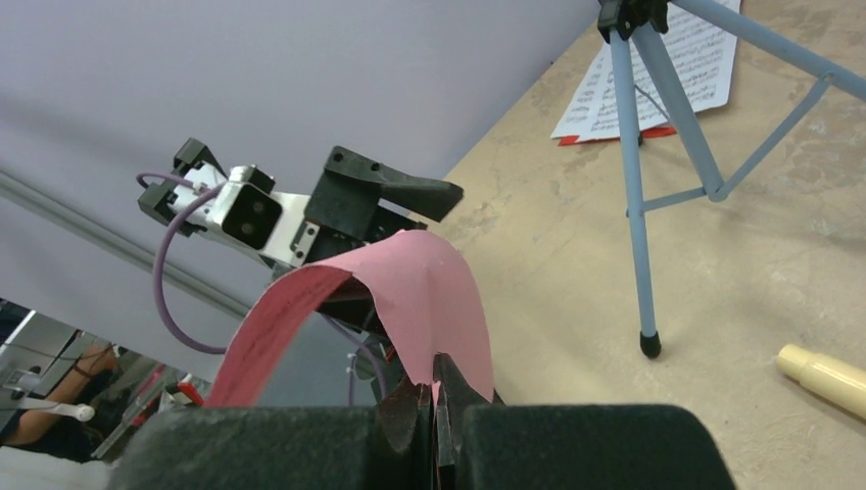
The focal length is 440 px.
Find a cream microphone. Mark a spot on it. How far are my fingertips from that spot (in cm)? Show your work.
Where the fingertips would meet: pixel (433, 359), depth ≈ 14.6 cm
Cream microphone: pixel (822, 379), depth ≈ 33.1 cm
Ahead = object depth - fingertip depth = 33.1 - 14.6 = 18.5 cm
Right of the fingertips ≈ 29.1 cm
Down from the fingertips ≈ 6.2 cm
Distance = √(ahead² + right² + down²) = √(18.5² + 29.1² + 6.2²) = 35.0 cm
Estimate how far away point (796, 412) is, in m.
0.352
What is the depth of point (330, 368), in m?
0.809
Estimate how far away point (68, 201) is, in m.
0.731
